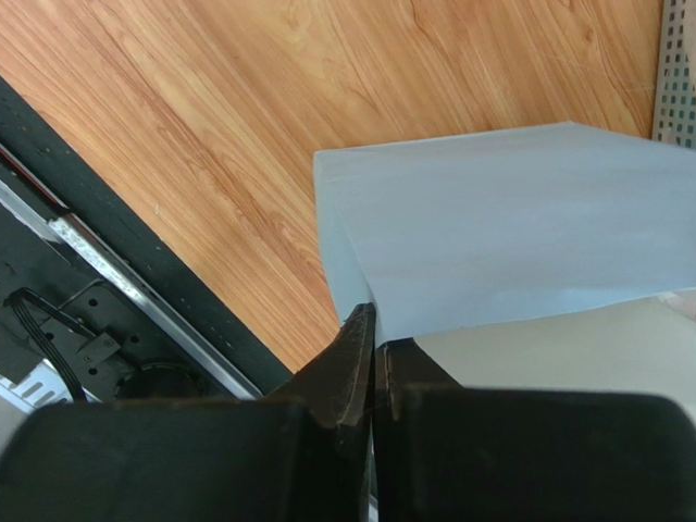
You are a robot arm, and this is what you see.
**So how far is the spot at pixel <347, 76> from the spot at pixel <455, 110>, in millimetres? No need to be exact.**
90 millimeters

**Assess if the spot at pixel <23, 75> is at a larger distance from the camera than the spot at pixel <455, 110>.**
no

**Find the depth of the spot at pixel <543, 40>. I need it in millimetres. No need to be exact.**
363 millimeters

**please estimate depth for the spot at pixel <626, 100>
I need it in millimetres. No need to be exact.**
394 millimeters

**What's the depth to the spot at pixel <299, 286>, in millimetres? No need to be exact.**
391 millimeters

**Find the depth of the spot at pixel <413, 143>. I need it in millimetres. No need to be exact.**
368 millimeters

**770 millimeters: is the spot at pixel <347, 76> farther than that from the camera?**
no

